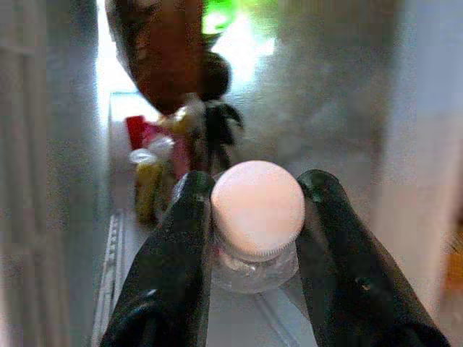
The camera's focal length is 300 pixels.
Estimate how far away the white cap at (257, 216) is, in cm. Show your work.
Real span: about 2.8 cm
Opposite edges: (257, 161), (257, 261)
Span in pixels = 261 - 161 = 100 px
Distance from the camera = focal length * real span / span in pixels = 300 * 2.8 / 100 = 8.4 cm
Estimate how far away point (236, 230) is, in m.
0.079
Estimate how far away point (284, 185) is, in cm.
8.3
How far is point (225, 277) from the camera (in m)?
0.097
